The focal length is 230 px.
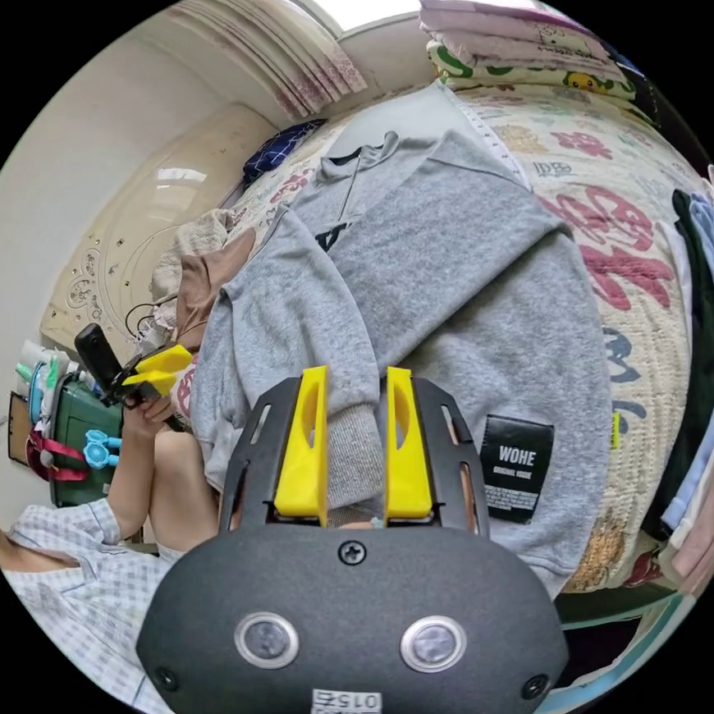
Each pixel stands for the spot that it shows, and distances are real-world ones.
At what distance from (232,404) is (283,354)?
11.6 cm

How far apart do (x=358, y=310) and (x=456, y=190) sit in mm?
238

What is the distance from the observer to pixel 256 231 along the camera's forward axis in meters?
0.660

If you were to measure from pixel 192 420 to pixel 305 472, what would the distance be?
470 millimetres

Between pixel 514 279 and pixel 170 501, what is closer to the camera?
pixel 514 279

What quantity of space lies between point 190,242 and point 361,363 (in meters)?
1.033

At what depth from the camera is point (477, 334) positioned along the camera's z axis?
0.647ft

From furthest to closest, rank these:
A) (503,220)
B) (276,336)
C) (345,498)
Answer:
(276,336) > (503,220) > (345,498)

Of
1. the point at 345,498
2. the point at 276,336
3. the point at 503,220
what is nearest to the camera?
the point at 345,498

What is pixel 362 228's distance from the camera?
327mm

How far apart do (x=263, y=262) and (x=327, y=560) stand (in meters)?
0.499

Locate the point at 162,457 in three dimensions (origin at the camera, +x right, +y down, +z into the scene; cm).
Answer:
(-41.2, 20.2, 35.4)

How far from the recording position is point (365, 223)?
0.327m

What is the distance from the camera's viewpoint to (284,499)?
0.187 feet

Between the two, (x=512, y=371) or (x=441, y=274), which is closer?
(x=512, y=371)

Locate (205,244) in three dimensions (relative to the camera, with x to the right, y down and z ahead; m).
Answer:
(-0.595, -0.458, 0.755)

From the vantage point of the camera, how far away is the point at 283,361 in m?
0.263

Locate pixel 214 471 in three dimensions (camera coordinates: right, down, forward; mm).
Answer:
(-237, 185, 311)

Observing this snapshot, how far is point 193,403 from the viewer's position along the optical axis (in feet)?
1.338

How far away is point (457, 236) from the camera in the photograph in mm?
242

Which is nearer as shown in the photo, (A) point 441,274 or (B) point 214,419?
(A) point 441,274

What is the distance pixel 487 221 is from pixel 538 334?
0.152 m

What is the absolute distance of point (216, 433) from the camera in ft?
1.104
